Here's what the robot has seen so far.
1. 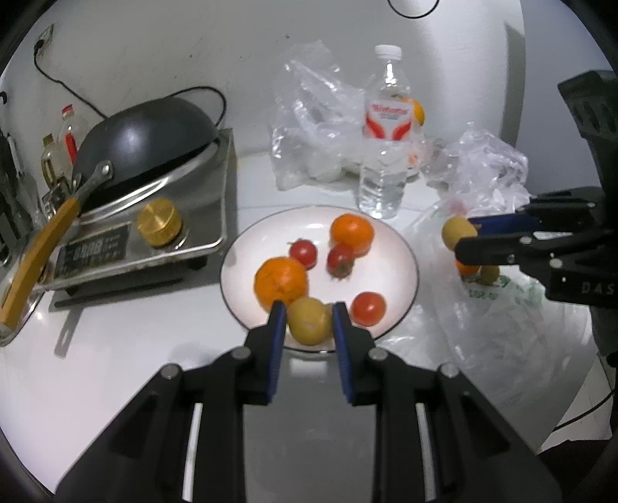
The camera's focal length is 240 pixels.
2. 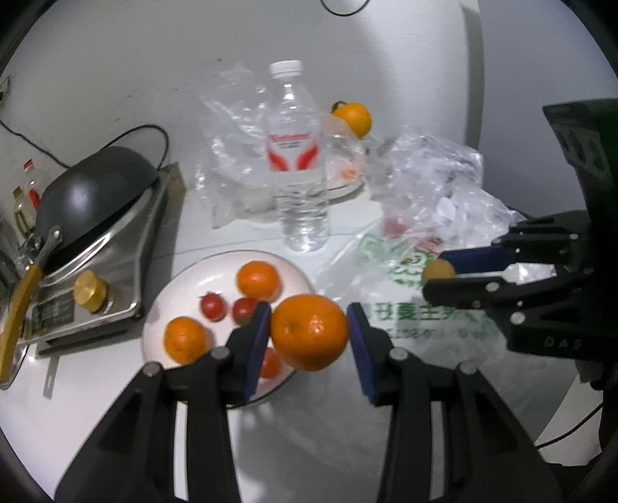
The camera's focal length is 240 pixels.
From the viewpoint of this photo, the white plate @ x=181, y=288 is 9 in away.
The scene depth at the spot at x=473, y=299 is 4 in.
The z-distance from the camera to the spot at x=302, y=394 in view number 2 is 7 in.
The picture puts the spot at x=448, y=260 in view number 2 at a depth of 6 in.
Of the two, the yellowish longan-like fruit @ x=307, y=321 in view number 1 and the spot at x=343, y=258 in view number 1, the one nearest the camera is the yellowish longan-like fruit @ x=307, y=321 in view number 1.
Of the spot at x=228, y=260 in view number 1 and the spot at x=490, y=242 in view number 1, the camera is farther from the spot at x=228, y=260 in view number 1.
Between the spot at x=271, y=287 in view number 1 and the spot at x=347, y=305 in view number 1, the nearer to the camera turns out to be the spot at x=271, y=287 in view number 1.
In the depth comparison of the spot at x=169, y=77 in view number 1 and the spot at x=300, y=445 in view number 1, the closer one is the spot at x=300, y=445 in view number 1.
